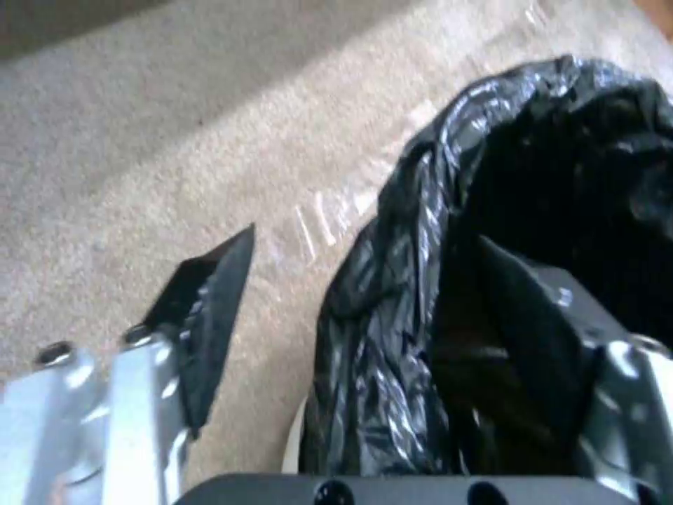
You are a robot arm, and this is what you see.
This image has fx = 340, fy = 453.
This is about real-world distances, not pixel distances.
pixel column 315, row 104 distance from pixel column 285, row 149 ... 74 millimeters
depth to pixel column 315, row 104 ... 471 millimeters
pixel column 119, row 38 camera range ... 419 millimeters
pixel column 221, row 433/pixel column 285, row 149 closer to camera ... pixel column 221, row 433
depth at pixel column 137, row 259 ... 351 millimeters
distance camera to pixel column 259, row 163 ... 421 millimeters
depth of pixel column 641, row 59 ... 811 millimeters
est. distance pixel column 259, row 163 to pixel column 119, row 38 ... 212 millimeters
